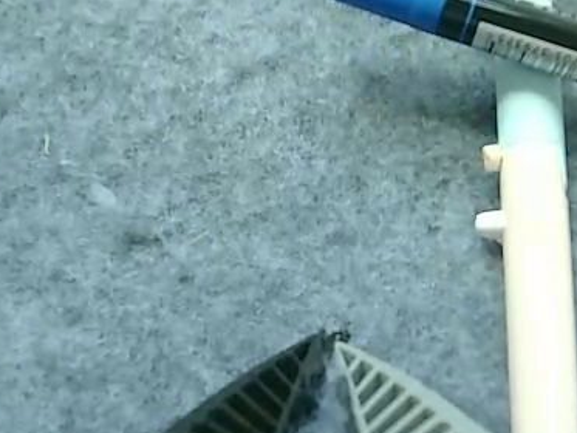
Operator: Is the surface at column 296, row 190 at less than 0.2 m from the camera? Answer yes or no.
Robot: Yes
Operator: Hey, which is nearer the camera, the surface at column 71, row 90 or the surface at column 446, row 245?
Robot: The surface at column 446, row 245
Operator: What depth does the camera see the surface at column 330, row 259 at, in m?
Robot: Approx. 0.142 m
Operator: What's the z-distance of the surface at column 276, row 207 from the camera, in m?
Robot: Approx. 0.146 m
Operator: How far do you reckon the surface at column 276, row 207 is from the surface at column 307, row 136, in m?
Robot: Approx. 0.016 m
